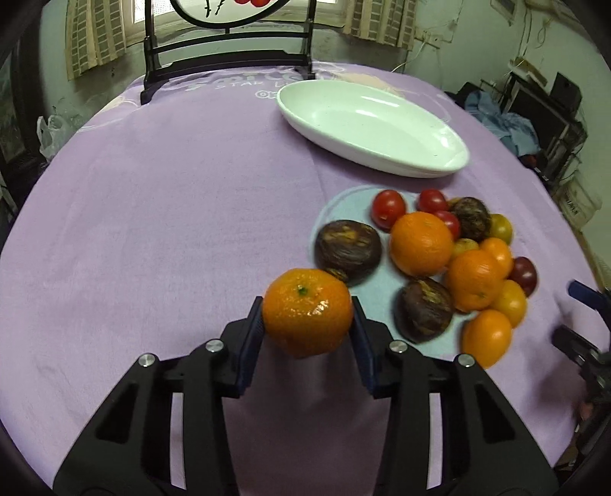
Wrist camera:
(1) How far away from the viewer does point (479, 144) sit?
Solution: ~324mm
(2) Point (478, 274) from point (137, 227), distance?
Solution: ~243mm
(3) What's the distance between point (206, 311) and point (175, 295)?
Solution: ~24mm
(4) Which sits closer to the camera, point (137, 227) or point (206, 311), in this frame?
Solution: Point (206, 311)
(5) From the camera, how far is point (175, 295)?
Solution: ~124mm
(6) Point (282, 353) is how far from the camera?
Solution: ~114mm
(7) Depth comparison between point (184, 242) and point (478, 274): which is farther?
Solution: Point (184, 242)
